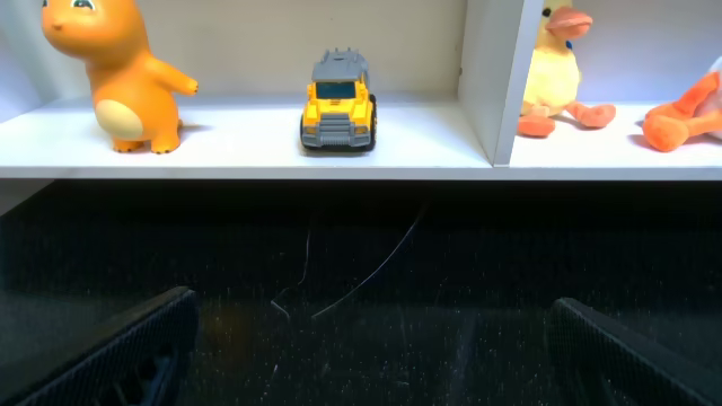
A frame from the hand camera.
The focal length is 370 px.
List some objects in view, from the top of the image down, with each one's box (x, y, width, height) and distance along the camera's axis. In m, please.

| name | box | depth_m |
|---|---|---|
| orange dinosaur figurine | [42, 0, 157, 153] | 0.300 |
| yellow plush duck | [518, 0, 98, 138] | 0.330 |
| yellow toy truck | [300, 48, 77, 103] | 0.290 |
| orange dinosaur figurine | [643, 58, 79, 94] | 0.289 |

